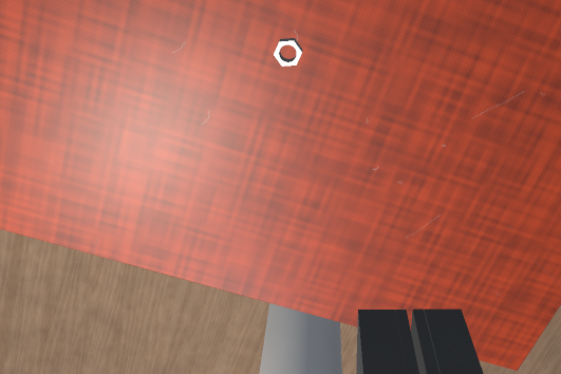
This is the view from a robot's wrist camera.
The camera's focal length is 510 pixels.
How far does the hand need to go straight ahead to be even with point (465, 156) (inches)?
7.4 inches
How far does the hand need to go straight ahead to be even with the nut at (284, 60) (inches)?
7.2 inches
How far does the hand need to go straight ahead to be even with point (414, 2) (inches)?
7.5 inches
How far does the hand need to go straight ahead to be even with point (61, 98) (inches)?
7.4 inches
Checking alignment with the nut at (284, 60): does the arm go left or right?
left
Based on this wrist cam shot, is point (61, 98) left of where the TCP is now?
yes
